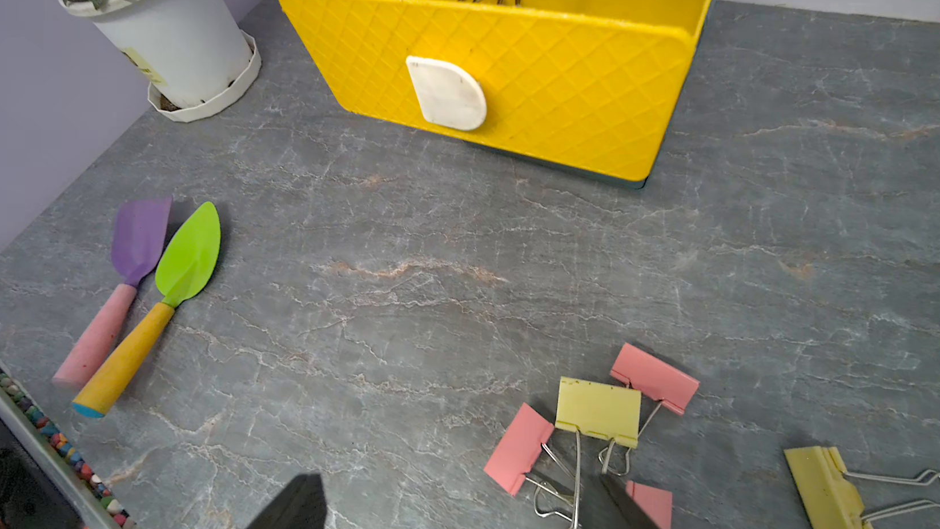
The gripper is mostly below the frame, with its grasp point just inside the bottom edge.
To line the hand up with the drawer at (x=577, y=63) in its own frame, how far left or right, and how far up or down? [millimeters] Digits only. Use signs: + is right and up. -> (47, 92)
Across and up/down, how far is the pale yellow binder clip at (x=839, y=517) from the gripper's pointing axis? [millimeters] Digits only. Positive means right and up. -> (216, -117)
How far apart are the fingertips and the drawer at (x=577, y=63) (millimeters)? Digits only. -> 145
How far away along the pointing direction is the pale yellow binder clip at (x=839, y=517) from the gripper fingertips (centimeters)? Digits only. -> 7.5
